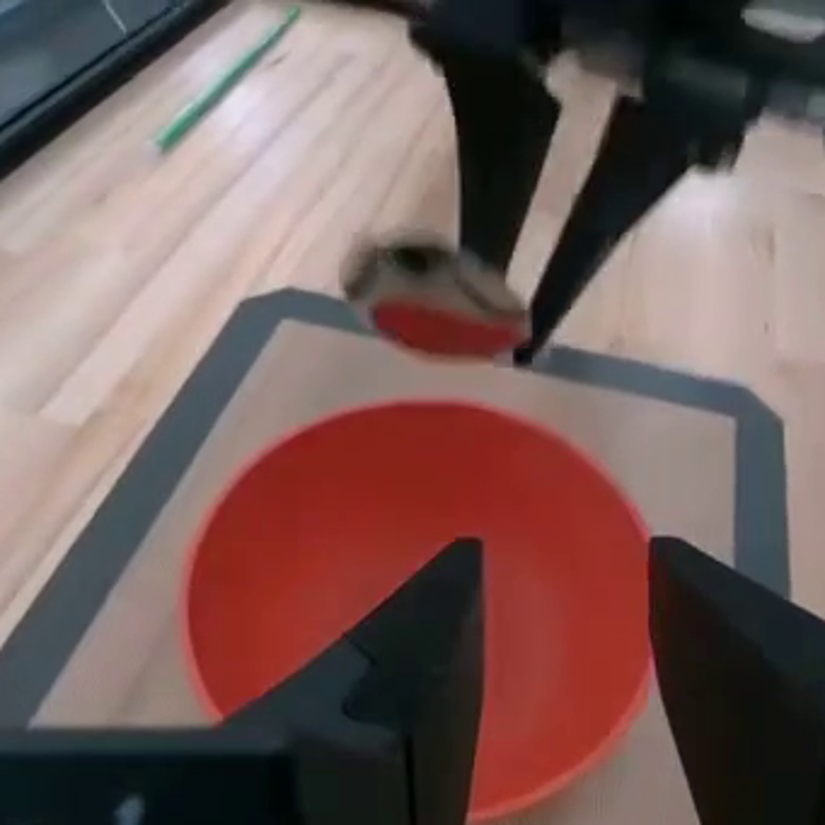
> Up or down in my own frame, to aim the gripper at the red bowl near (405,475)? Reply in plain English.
It's down in the gripper's frame.
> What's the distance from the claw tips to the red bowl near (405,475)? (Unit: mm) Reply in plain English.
My estimate: 202 mm.
